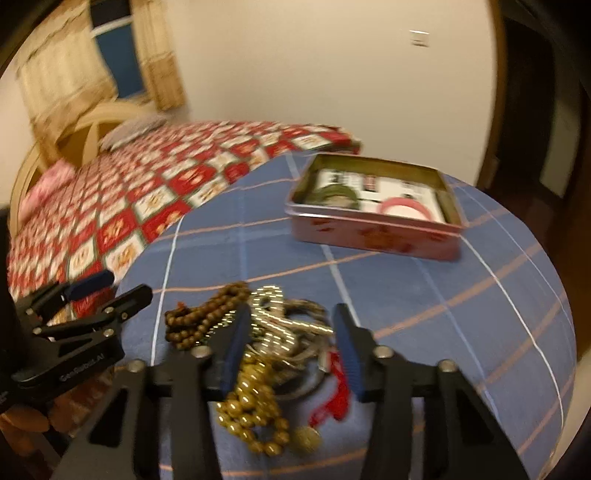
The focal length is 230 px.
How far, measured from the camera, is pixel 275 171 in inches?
14.53

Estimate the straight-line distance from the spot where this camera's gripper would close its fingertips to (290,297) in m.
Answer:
0.08

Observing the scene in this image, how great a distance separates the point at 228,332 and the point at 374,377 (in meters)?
0.06

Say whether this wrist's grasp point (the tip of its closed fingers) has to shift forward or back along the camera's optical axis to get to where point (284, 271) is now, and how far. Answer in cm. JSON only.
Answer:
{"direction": "forward", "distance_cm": 10.0}

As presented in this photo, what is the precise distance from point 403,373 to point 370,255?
7.10 inches

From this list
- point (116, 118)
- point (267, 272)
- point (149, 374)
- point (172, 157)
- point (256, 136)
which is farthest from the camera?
point (116, 118)

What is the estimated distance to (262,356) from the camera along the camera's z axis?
13.9 cm

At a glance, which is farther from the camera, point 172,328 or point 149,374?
point 172,328

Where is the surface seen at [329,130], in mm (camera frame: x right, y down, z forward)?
(122, -362, 600)

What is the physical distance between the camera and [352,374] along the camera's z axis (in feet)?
0.24

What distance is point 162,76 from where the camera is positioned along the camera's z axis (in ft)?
4.36

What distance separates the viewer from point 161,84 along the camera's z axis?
1370 millimetres

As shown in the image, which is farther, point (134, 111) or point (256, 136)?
point (134, 111)

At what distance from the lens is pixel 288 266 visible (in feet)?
0.76

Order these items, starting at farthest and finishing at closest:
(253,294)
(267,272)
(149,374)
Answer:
1. (267,272)
2. (253,294)
3. (149,374)

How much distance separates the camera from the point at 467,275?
19.1 centimetres

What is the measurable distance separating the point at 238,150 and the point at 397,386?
0.53m

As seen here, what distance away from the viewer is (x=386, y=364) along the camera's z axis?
67 mm

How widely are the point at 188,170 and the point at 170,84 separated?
1892 millimetres

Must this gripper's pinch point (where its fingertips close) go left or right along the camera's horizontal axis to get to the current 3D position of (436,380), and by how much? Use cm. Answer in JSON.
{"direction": "right", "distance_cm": 5.2}

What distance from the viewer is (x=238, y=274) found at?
0.23 m

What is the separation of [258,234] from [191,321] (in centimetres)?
13.7

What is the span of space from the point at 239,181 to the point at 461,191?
38.5 cm

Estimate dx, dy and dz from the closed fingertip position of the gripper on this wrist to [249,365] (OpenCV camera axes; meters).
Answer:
(-0.027, 0.037, 0.003)

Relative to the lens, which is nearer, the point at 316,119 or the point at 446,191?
the point at 446,191

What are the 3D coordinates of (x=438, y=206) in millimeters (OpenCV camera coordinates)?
(217, -66, 271)

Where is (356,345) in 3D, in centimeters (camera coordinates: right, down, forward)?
(2.7, 3.7, 8.2)
